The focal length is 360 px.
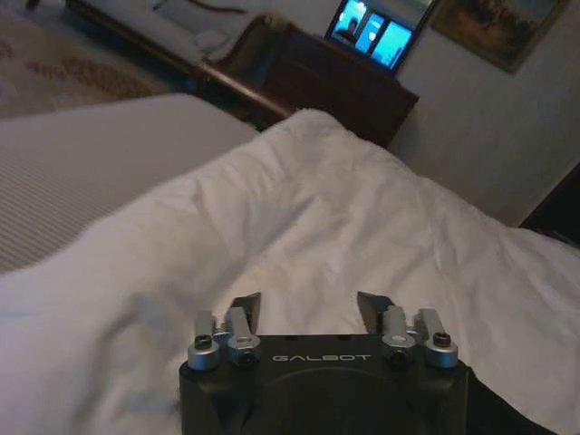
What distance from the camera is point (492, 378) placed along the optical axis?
475mm

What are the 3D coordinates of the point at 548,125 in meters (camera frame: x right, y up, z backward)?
(2.170, 0.834, -3.000)

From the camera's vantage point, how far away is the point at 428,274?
644mm

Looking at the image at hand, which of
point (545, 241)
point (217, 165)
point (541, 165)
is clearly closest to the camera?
point (217, 165)

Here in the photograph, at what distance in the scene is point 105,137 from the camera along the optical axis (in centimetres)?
87.2

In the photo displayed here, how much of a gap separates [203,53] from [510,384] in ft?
8.977

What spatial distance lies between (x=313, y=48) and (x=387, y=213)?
227.2 cm

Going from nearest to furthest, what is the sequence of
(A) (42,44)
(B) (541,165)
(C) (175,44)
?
(A) (42,44), (C) (175,44), (B) (541,165)

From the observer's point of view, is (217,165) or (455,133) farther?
(455,133)

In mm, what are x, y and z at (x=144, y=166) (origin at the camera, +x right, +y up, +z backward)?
(-349, 137, -847)

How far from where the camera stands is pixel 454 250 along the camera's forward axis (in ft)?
2.800

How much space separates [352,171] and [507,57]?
270.7 cm

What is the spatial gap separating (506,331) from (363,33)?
2938 millimetres

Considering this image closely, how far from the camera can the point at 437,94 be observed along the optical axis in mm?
3065

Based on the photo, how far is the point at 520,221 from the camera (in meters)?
3.352

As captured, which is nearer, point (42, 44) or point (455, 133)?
point (42, 44)

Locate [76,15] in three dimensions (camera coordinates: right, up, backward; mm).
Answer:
(-1880, 1822, -3101)

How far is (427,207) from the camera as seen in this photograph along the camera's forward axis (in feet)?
3.359

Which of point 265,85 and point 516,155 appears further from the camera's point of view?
point 516,155

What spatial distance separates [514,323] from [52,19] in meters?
3.538

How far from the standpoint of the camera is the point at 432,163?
329.9 cm

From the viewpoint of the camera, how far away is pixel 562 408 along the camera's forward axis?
500mm

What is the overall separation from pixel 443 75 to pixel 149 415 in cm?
337.8
